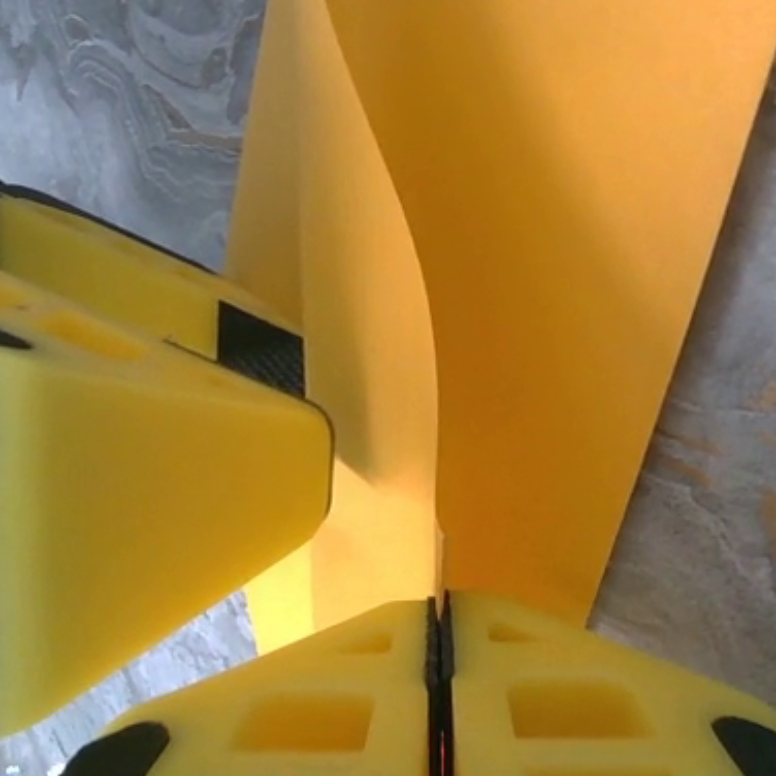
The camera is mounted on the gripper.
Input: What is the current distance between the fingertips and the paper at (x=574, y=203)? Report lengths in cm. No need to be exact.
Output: 5
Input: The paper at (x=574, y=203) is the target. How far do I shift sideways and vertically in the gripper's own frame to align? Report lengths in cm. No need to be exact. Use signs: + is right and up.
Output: 2, 4
